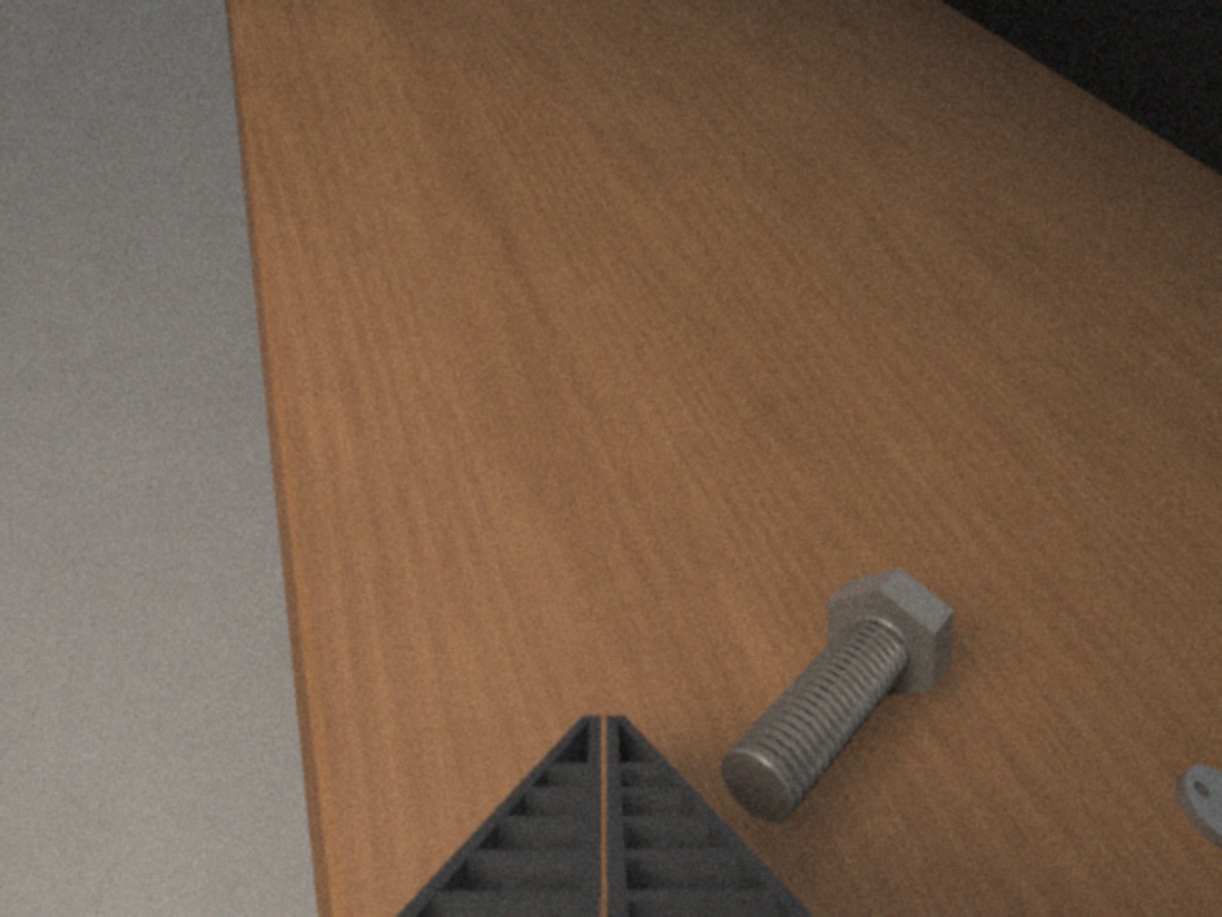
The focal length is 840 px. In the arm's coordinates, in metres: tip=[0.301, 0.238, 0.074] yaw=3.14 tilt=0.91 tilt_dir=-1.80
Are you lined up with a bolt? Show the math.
Bolt: pixel (841, 690)
Spot straight below the gripper: (575, 789)
Error right in the image ≈ 0.050 m
Error up in the image ≈ 0.017 m
Image right, in the arm's axes = (cos(yaw), sin(yaw)) = (cos(3.14), sin(3.14)) = (-1.000, 0.002)
Image up, in the arm's axes = (-sin(yaw), cos(yaw)) = (-0.002, -1.000)
Move = error right × image right + error up × image up = 0.050 × (-1.000, 0.002) + 0.017 × (-0.002, -1.000) = (-0.050, -0.017) m
Goal = tip + move = (0.301, 0.238) + (-0.050, -0.017) = (0.251, 0.221) m
Length of the move = √((-0.050)² + (-0.017)²) = 0.053 m
Lined up (within 0.02 m)? 0.053 ≥ 0.02, so no
